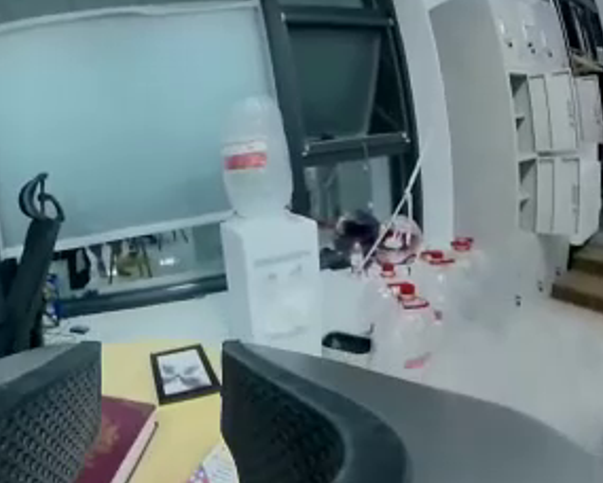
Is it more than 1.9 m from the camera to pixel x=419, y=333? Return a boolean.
False

